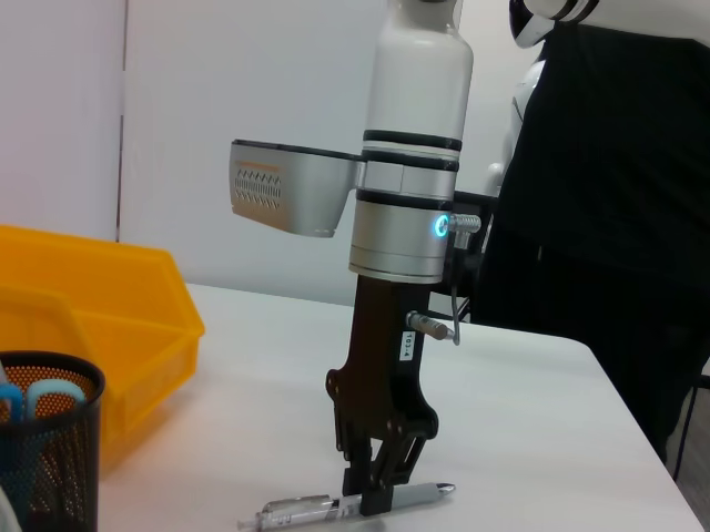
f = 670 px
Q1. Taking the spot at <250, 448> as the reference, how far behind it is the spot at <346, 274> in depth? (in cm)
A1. Approximately 39.2 cm.

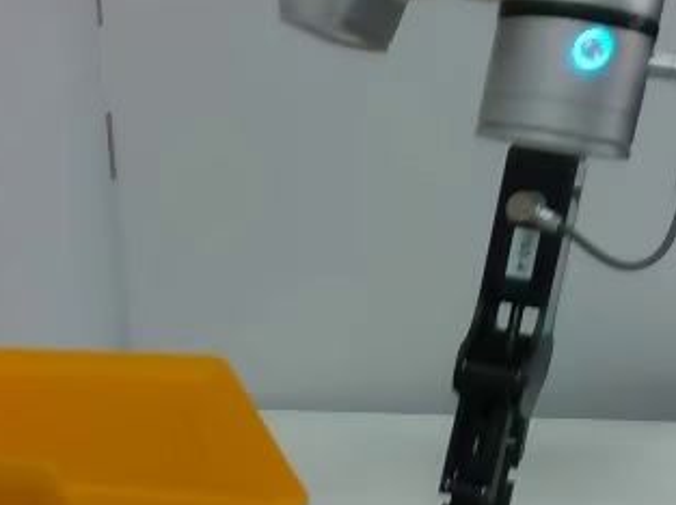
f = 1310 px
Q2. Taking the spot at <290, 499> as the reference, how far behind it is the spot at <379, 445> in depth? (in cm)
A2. Approximately 25.5 cm.

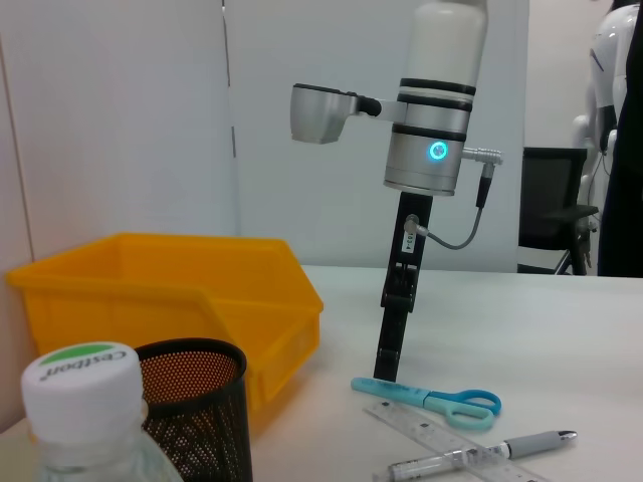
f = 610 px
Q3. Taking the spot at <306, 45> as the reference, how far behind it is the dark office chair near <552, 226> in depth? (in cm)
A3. Approximately 85.4 cm.

